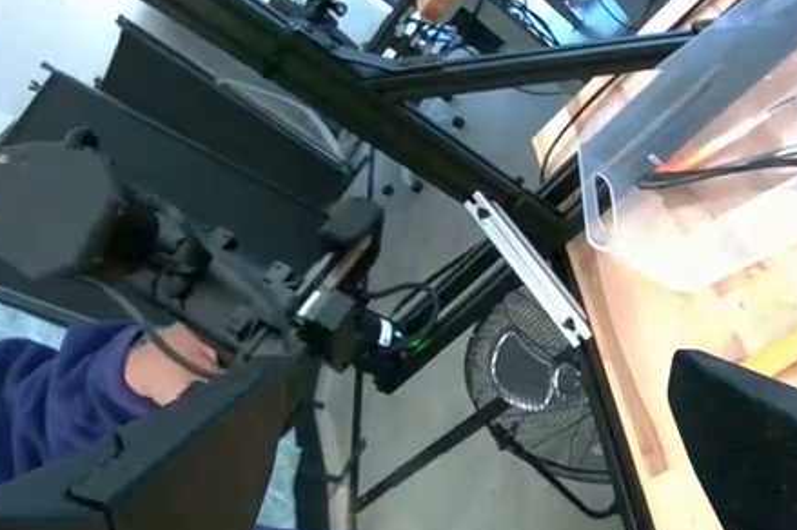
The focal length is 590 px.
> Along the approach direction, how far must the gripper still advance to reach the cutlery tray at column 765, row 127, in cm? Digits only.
33.4
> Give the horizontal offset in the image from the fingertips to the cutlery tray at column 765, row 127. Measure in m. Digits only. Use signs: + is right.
0.224
